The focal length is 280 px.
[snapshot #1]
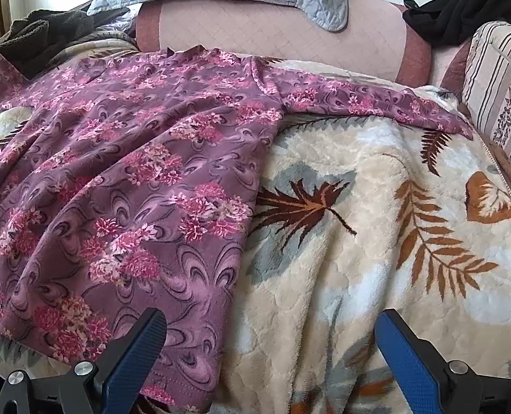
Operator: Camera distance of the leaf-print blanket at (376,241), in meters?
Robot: 0.195 meters
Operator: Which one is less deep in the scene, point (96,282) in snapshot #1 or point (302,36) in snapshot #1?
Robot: point (96,282) in snapshot #1
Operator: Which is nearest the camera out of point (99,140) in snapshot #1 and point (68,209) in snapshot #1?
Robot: point (68,209) in snapshot #1
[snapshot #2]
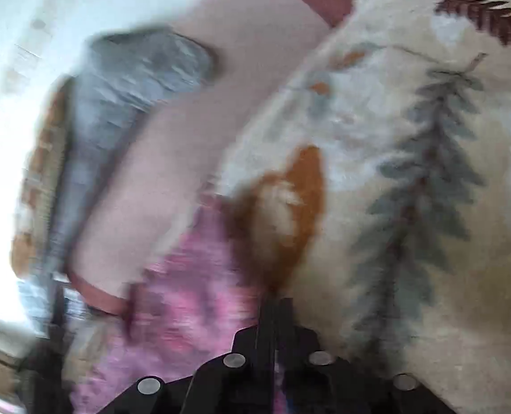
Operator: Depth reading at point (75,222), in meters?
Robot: 0.348 meters
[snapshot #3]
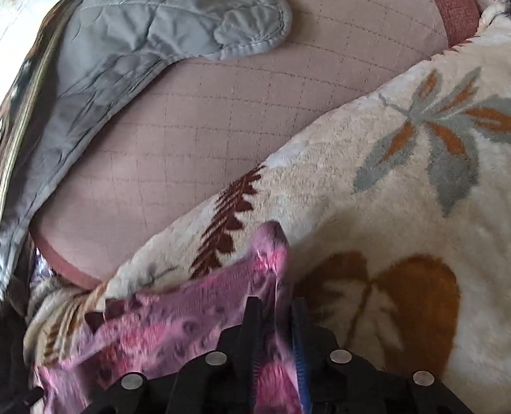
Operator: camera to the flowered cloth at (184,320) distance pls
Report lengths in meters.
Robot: 0.154 meters
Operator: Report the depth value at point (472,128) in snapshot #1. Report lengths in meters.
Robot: 0.452 meters
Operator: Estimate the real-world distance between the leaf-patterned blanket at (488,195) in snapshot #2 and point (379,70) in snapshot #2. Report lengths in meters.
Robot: 0.147 meters
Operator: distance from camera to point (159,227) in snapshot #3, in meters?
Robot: 0.334 meters
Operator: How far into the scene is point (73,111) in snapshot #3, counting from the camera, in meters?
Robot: 0.202 meters
